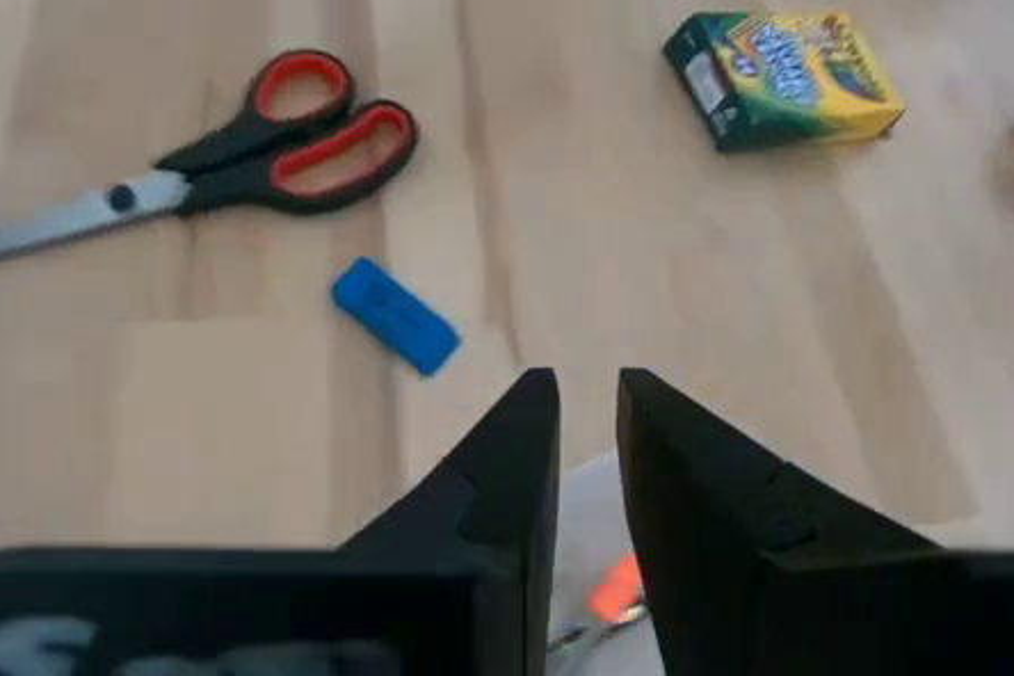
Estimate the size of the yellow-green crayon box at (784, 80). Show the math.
Real span ≈ 10.9 cm
Edges: (684, 82), (887, 79)
Apparent span = √((887 − 684)² + (82 − 79)²) = 203 px
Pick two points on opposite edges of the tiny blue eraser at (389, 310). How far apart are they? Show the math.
Real span ≈ 4.9 cm
Edges: (345, 274), (447, 359)
Apparent span = √((447 − 345)² + (359 − 274)²) = 133 px
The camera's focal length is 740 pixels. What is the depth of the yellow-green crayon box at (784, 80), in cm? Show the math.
Distance = focal length × real span ÷ apparent span = 740 × 10.9 ÷ 203 = 39.7 cm
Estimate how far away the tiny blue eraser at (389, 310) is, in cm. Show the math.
Distance = focal length × real span ÷ apparent span = 740 × 4.9 ÷ 133 = 27.3 cm
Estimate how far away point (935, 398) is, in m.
0.33
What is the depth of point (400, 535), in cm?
6.0
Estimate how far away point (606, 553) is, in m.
0.25
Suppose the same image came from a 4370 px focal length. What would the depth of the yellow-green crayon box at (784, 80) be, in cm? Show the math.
Distance = focal length × real span ÷ apparent span = 4370 × 10.9 ÷ 203 = 234.6 cm
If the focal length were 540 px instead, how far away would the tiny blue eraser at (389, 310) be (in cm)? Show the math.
Distance = focal length × real span ÷ apparent span = 540 × 4.9 ÷ 133 = 19.9 cm
